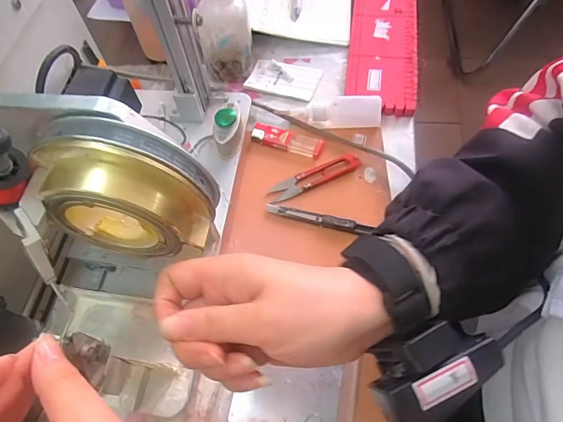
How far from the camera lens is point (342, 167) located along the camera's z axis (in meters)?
0.431

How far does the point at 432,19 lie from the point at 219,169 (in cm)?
129.0

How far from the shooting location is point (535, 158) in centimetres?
26.2

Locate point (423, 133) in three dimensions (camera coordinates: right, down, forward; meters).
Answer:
(0.441, -0.243, 1.276)

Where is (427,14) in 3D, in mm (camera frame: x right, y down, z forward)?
(496, -674, 1387)

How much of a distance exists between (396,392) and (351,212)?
0.700 feet

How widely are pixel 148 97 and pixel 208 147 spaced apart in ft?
0.384

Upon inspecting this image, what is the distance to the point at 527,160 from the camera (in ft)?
0.866

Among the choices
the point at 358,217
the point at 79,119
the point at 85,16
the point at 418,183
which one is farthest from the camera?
the point at 85,16

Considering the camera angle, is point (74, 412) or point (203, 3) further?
point (203, 3)

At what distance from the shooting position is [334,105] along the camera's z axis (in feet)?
1.462

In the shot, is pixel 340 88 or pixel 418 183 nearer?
pixel 418 183

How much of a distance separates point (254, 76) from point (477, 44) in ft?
3.847

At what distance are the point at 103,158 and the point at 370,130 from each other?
0.323 metres

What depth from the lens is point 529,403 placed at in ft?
1.085

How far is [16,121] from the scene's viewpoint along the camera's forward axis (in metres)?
0.226

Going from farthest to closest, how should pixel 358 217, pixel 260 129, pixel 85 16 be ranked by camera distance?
pixel 85 16
pixel 260 129
pixel 358 217

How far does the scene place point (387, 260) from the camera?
0.233 m

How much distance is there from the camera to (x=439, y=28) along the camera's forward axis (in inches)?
54.57

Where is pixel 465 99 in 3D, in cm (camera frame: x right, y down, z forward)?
(57.4, -35.4, 128.9)

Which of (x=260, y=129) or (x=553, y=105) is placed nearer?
(x=553, y=105)

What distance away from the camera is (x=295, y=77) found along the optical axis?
0.499 m

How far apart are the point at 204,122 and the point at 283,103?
3.94 inches
